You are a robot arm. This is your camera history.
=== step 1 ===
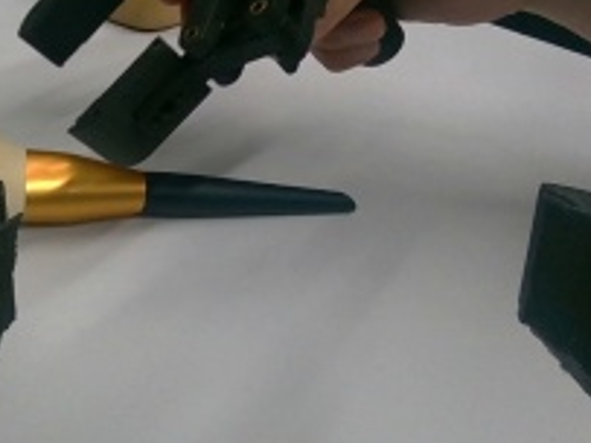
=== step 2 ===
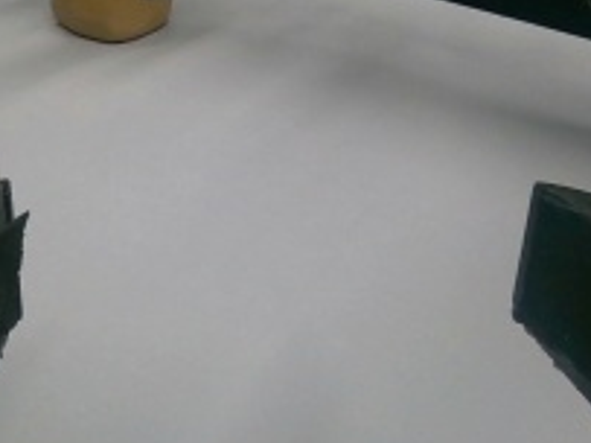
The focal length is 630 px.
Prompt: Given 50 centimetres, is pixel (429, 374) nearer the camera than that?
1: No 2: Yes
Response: 2

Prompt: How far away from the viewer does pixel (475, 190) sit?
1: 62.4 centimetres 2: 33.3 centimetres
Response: 2

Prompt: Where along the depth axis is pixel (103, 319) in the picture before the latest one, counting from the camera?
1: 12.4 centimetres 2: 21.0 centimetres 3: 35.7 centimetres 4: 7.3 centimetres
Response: 2

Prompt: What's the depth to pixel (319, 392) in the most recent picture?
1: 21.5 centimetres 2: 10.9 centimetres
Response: 1

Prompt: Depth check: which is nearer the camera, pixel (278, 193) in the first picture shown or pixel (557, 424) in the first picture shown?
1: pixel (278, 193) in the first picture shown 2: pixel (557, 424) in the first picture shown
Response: 2

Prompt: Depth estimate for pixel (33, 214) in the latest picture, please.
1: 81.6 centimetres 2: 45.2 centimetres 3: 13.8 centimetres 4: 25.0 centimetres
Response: 4

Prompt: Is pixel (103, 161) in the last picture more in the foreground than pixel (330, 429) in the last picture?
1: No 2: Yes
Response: 1

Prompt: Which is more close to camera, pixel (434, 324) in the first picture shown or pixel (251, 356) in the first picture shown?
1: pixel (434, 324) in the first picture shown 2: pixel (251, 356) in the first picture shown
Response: 2

